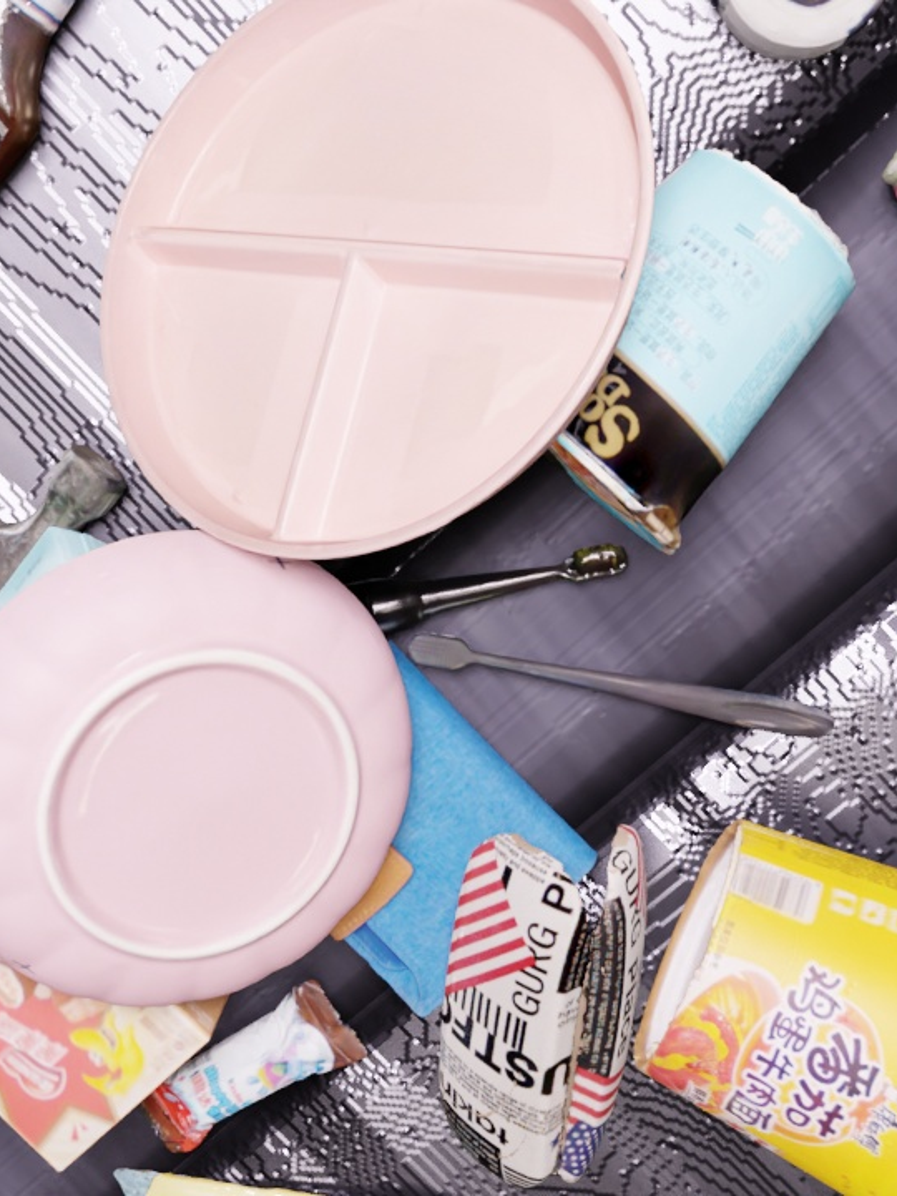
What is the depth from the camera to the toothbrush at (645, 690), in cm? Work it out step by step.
Edges: (406, 647), (833, 725)
Physical size across the view: about 18.1 cm
Size in the image = sqrt((833 - 406)^2 + (725 - 647)^2) = 434 px
Focal length: about 1520 px
Depth = focal length * physical size / size in the image = 1520 * 18.1 / 434 = 63.4 cm
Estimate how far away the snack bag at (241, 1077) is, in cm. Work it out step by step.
Edges: (158, 1136), (339, 1015)
Physical size across the view: about 9.7 cm
Size in the image = sqrt((339 - 158)^2 + (1136 - 1015)^2) = 218 px
Depth = focal length * physical size / size in the image = 1520 * 9.7 / 218 = 67.6 cm
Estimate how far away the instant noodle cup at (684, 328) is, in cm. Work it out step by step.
Edges: (788, 190), (584, 491)
Physical size across the view: about 13.5 cm
Size in the image = sqrt((788 - 584)^2 + (491 - 190)^2) = 364 px
Depth = focal length * physical size / size in the image = 1520 * 13.5 / 364 = 56.4 cm
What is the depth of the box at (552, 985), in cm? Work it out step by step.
Edges: (552, 857), (516, 1185)
Physical size across the view: about 13.7 cm
Size in the image = sqrt((552 - 516)^2 + (1185 - 857)^2) = 330 px
Depth = focal length * physical size / size in the image = 1520 * 13.7 / 330 = 63.1 cm
